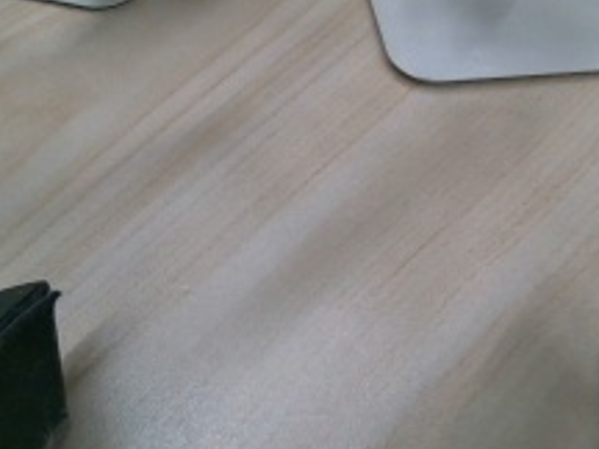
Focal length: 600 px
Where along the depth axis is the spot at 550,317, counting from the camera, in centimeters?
10.8 cm

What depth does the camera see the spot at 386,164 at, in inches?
4.9 in

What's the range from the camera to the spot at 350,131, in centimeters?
12.8 cm

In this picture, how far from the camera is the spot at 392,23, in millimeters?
144 mm

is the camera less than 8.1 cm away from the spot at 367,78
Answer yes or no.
no

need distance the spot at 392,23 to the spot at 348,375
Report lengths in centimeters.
8.5 cm

